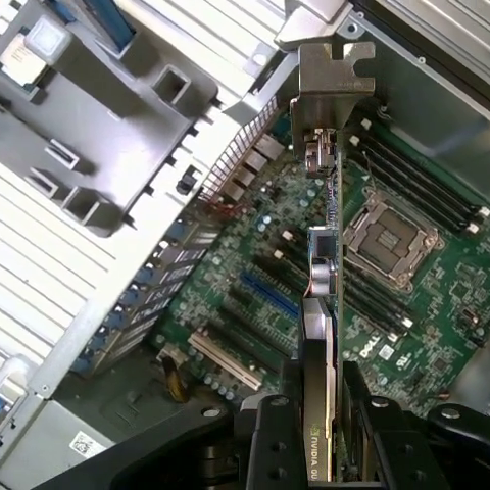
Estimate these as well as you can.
Q: Looking at this image, is the CPU socket too wide for a gripper whose fingers open to 4 cm? Return a boolean.
A: true
Q: The location of the motherboard at (x=437, y=262): how do I move the CPU socket at (x=389, y=240) there, using the camera's left/right, up/down and forward/back? Give it in centimeters.
A: right 5.0 cm / down 2.3 cm / forward 0.2 cm
